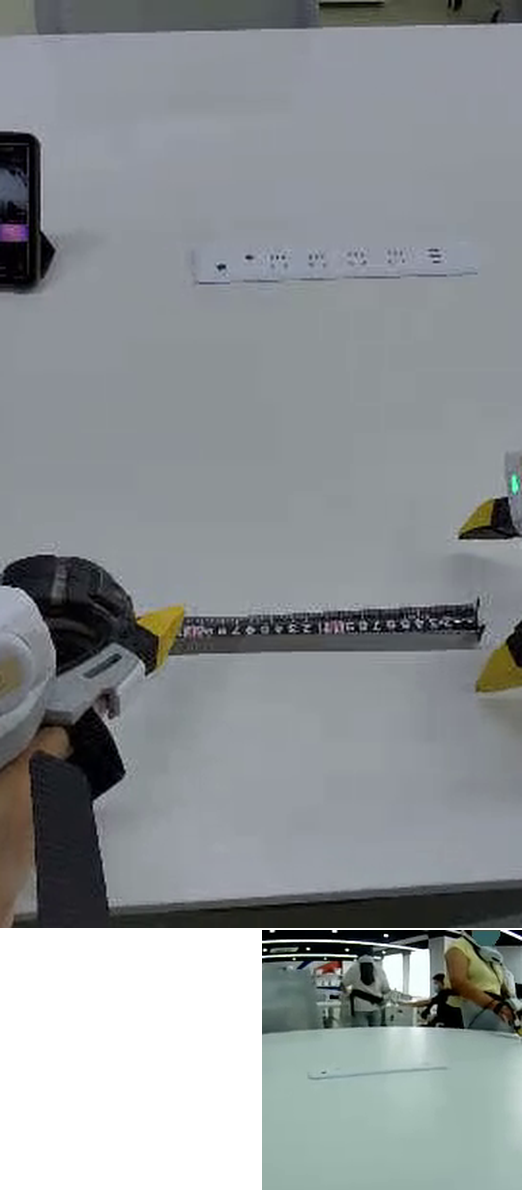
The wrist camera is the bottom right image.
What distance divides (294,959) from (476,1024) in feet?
16.554

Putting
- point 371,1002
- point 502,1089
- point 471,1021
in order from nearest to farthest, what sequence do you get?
point 502,1089 < point 471,1021 < point 371,1002

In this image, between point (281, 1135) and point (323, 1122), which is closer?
point (281, 1135)

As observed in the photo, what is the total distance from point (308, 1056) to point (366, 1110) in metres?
0.330

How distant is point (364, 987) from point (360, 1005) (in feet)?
0.679

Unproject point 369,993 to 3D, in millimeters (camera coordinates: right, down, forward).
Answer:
(-223, -749, 3151)

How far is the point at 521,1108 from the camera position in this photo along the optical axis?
43.1cm

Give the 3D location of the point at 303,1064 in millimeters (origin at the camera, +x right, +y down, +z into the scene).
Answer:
(-183, 8, 577)

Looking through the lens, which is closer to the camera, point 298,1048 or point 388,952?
point 298,1048

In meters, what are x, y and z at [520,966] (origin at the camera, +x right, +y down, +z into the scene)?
(3.075, -2.284, 6.052)

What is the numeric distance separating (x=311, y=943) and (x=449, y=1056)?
19.098 feet

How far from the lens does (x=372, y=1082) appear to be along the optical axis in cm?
49.2

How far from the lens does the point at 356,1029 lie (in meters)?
1.113

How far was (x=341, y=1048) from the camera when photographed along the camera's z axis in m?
0.750

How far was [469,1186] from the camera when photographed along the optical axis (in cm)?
23.1

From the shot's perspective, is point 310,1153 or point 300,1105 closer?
point 310,1153

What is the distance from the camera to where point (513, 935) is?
5.605 meters

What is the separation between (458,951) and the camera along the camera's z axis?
1.498 meters

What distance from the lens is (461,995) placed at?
5.027ft

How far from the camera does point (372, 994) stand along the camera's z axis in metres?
3.161

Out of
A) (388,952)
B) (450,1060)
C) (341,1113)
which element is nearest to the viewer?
(341,1113)

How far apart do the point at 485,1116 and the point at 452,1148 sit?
4.64 inches

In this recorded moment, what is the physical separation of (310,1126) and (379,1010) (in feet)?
9.945
